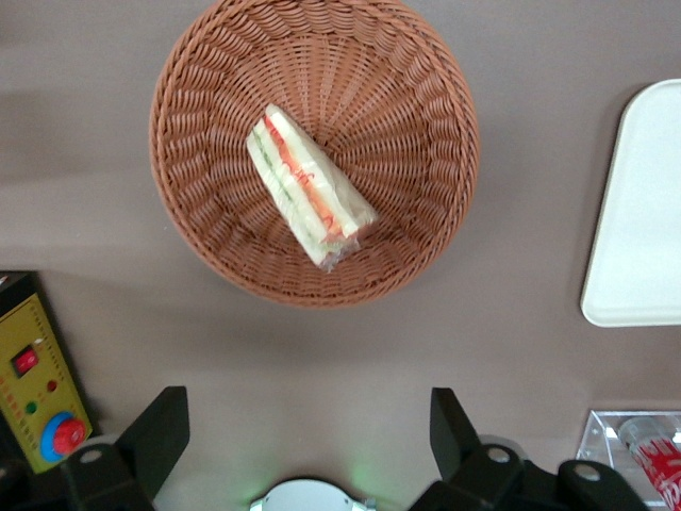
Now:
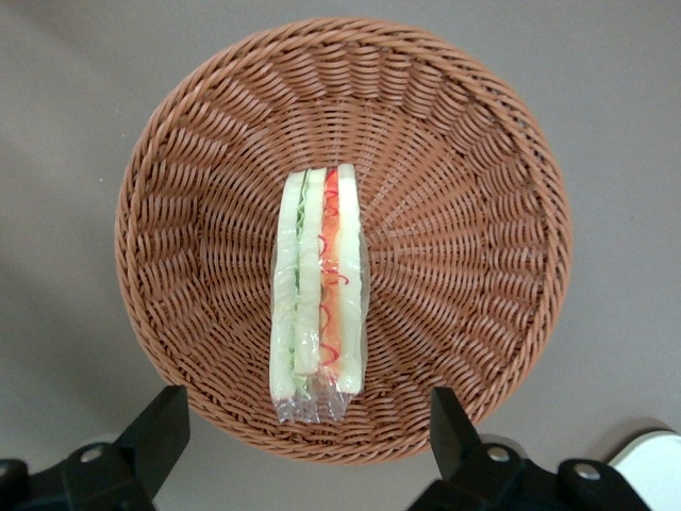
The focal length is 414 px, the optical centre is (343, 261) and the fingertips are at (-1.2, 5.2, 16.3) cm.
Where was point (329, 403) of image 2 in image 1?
[346, 246]
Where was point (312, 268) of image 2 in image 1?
[292, 184]
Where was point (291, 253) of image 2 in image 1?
[275, 184]
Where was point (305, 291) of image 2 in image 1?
[296, 199]
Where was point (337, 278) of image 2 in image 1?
[307, 177]
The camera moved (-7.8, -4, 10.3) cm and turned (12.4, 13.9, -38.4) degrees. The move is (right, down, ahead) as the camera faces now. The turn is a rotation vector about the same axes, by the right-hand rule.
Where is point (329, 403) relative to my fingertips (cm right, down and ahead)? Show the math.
Match in image 1: (346, 246)
Lens distortion: small
Without the rotation = (346, 246) rotated by (-12.4, -13.9, 38.4) degrees = (230, 303)
Parallax in y = 303 - 403 = -100 px
Pixels from centre = 303 - 261 = 42 px
Depth = (focal length × move down - pixels from centre × move ahead) / parallax = (414 × (-4) - 42 × 10.3) / (-100) = (-1656 - 432.6) / (-100) = -2088.6 / (-100) = 20.9 cm
Right of the camera = (x - centre x) × depth / focal length = (329 - 343) × 20.9 / 414 = -0.7 cm
Down from the camera = (y - centre y) × depth / focal length = (403 - 261) × 20.9 / 414 = 7.2 cm
Offset = (right, down, depth) - fingertips = (-0.7, 7.2, 20.9) - (-1.2, 5.2, 16.3) = (0.5, 2.0, 4.6) cm
Between the fingers? no
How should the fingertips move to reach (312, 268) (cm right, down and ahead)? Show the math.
Match in image 1: (292, 184)
Lens distortion: small
Without the rotation = (292, 184) rotated by (-12.4, -13.9, 38.4) degrees = (227, 218)
Parallax in x = 227 - 312 = -85 px
Pixels from centre = 227 - 343 = -116 px
Depth = (focal length × move right - pixels from centre × move ahead) / parallax = (414 × (-7.8) - (-116) × 10.3) / (-85) = (-3229.2 - (-1194.8)) / (-85) = -2034.4 / (-85) = 23.9 cm
Right of the camera = (x - centre x) × depth / focal length = (312 - 343) × 23.9 / 414 = -1.8 cm
Down from the camera = (y - centre y) × depth / focal length = (268 - 261) × 23.9 / 414 = 0.4 cm
Offset = (right, down, depth) - fingertips = (-1.8, 0.4, 23.9) - (-1.2, 5.2, 16.3) = (-0.6, -4.8, 7.6) cm
Between the fingers? no
